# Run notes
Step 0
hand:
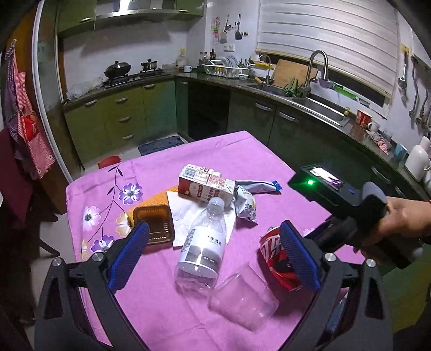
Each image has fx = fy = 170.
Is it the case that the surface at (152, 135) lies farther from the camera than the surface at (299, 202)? yes
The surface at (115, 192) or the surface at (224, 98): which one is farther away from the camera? the surface at (224, 98)
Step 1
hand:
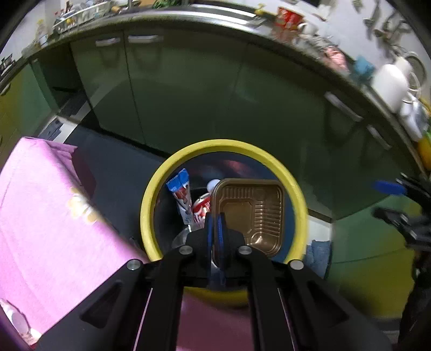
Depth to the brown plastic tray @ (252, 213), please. 13.8 cm
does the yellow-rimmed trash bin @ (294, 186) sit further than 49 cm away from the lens no
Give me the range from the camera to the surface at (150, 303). 4.2 cm
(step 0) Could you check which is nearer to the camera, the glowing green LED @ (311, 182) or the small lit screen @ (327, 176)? the glowing green LED
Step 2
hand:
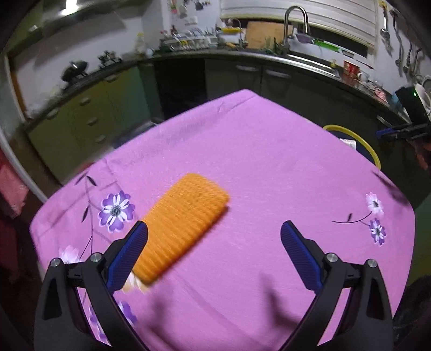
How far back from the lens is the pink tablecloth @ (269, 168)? 25.2 cm
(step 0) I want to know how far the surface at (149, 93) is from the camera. 153.6 cm
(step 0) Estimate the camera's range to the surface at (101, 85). 138.2 cm
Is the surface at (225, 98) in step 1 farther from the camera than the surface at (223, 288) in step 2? yes
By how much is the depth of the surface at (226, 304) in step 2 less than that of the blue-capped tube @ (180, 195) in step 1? 12.3 cm
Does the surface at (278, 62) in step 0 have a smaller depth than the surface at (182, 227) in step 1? no
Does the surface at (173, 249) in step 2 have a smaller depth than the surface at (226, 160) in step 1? yes
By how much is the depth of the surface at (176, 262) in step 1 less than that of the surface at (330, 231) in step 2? 10.4 cm
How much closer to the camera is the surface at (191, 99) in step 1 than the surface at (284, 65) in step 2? 10.0 cm
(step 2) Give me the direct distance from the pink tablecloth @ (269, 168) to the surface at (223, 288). 18.6 cm
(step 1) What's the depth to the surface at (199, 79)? 44.5 cm
